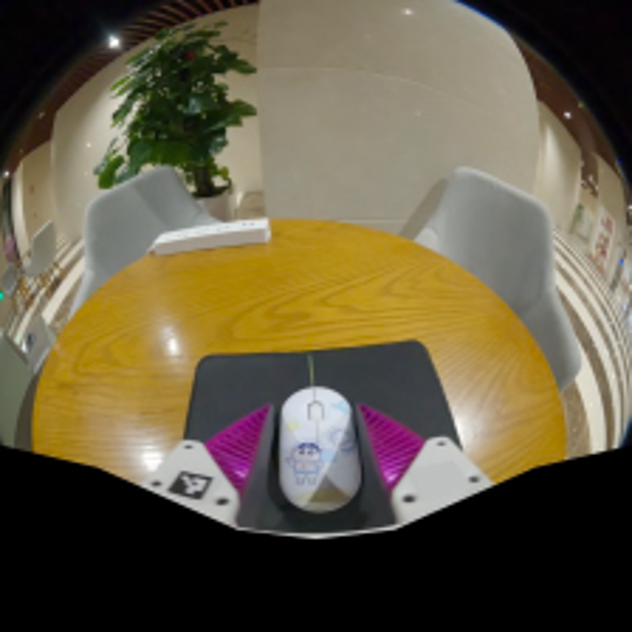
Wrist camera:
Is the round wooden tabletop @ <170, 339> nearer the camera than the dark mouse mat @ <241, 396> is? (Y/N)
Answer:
N
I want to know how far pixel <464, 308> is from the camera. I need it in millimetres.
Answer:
297 millimetres
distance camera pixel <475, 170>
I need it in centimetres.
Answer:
66.7 centimetres
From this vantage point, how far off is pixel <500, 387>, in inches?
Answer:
8.2 inches
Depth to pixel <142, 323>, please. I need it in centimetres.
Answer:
28.5 centimetres
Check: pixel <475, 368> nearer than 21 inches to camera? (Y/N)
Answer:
Y
